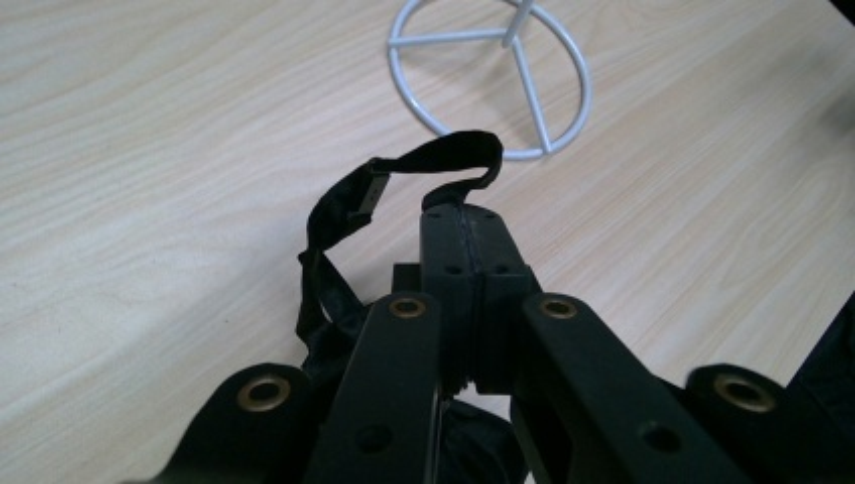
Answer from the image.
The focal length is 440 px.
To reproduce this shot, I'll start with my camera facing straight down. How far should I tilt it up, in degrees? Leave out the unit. 24
